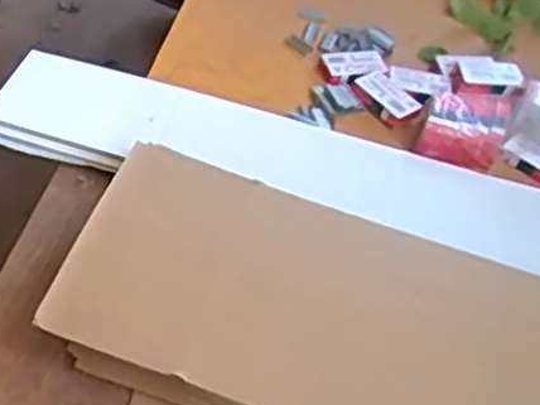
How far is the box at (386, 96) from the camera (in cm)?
85.8
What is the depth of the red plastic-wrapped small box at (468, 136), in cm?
83.3
